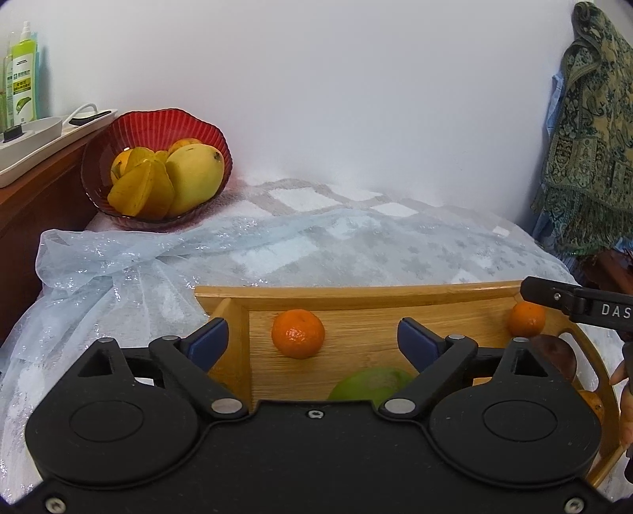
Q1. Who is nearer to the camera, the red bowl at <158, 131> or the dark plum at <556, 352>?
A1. Of the red bowl at <158, 131> and the dark plum at <556, 352>, the one in front from the camera's view is the dark plum.

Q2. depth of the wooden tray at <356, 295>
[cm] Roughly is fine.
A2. From where the picture was taken, the wooden tray at <356, 295> is about 24 centimetres away.

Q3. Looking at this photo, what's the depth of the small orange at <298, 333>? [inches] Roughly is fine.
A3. The small orange at <298, 333> appears at a camera distance of 8 inches.

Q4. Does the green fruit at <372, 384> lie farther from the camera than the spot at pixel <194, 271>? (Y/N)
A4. N.

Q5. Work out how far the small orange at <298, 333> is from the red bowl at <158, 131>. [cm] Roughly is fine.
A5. The vector from the small orange at <298, 333> to the red bowl at <158, 131> has a length of 39 centimetres.

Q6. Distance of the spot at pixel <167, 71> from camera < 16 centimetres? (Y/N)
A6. N.

